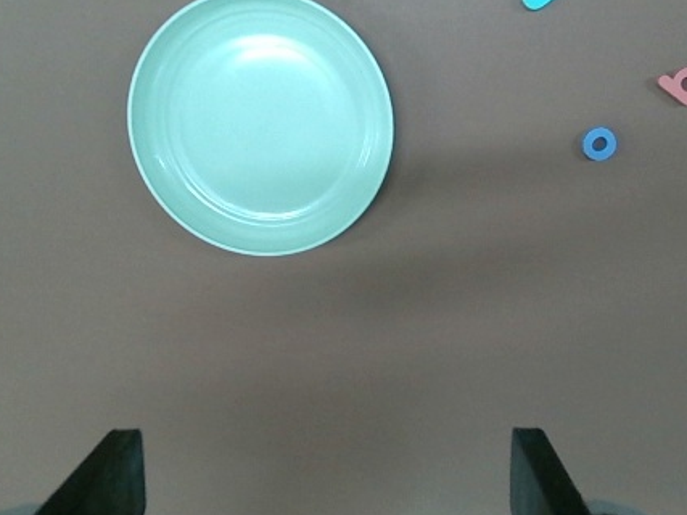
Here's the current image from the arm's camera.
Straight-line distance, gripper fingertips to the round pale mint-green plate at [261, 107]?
about 35 centimetres
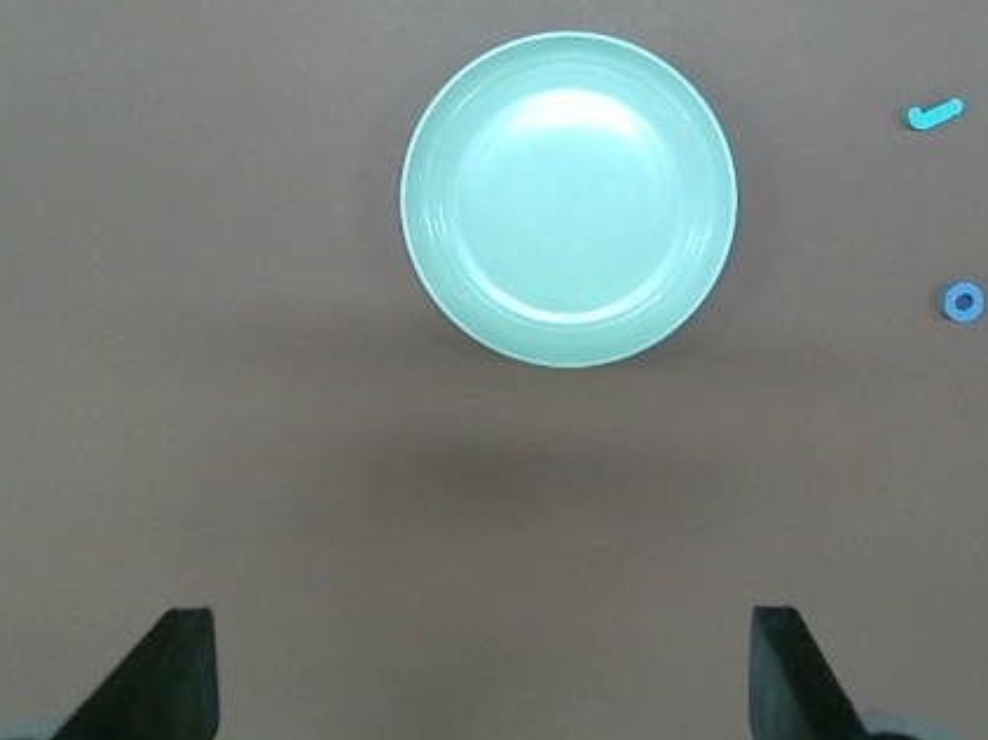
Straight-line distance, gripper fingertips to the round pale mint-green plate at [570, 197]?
about 41 centimetres
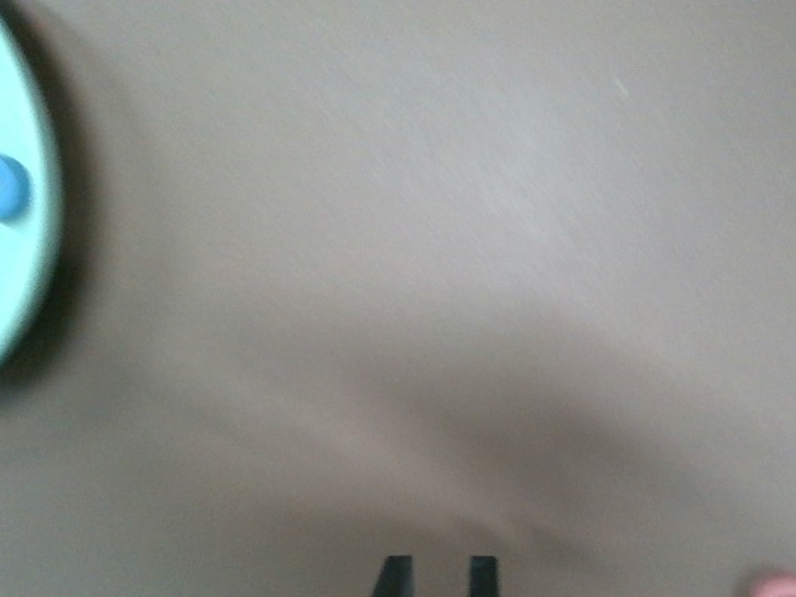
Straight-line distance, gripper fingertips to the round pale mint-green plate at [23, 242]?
about 21 centimetres
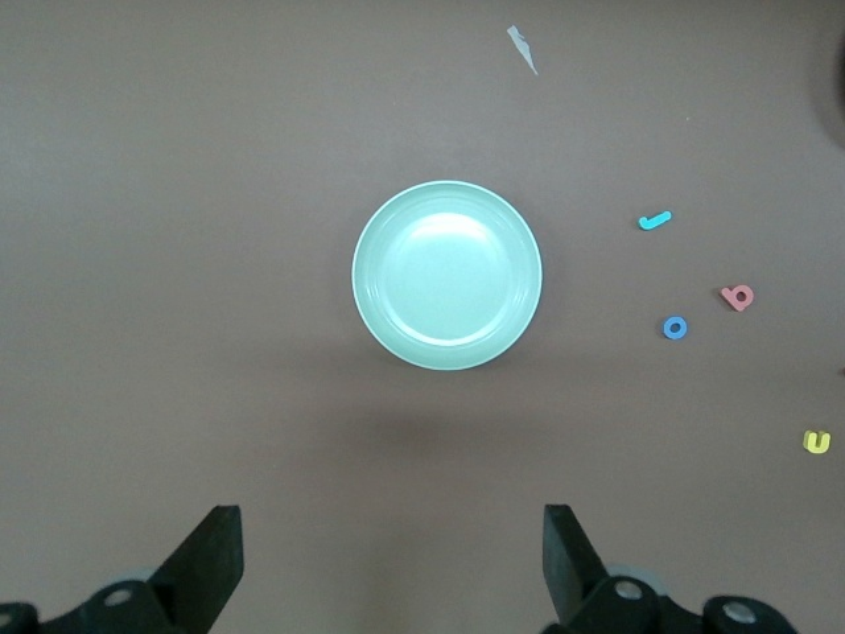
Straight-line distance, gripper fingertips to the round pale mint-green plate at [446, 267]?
about 41 centimetres
